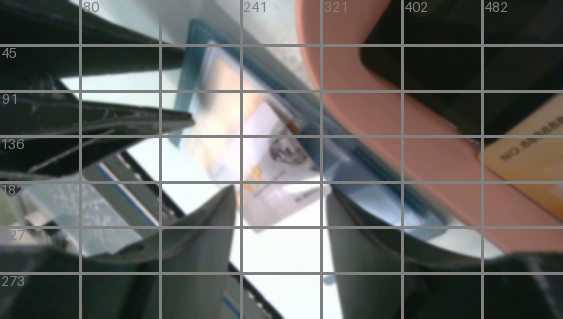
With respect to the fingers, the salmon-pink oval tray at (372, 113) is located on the right.
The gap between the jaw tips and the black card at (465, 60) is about 10 cm.
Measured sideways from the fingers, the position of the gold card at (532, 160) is 8 cm right.
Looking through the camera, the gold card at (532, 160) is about 9 cm away.
